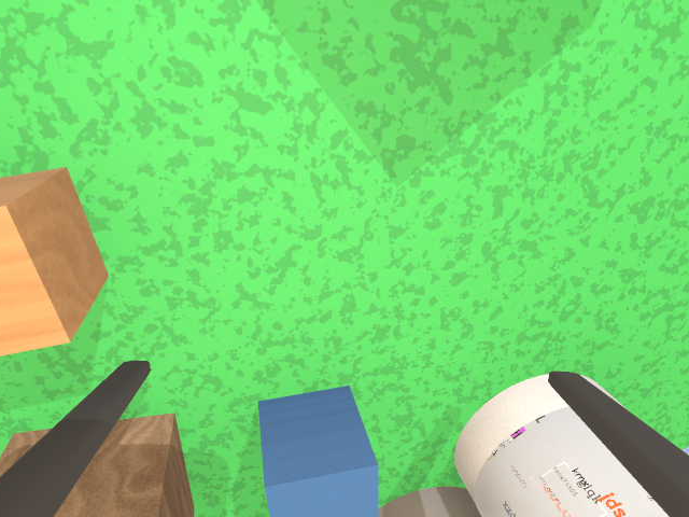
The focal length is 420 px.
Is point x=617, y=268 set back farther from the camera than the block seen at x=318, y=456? yes
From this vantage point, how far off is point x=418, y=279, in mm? Estimated at 129 mm.
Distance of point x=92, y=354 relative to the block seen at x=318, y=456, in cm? approx 7.1 cm
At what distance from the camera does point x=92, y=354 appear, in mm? The depth is 113 mm.
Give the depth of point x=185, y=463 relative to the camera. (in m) I'd estimate 0.139 m.
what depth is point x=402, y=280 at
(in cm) Around 12.7 cm.
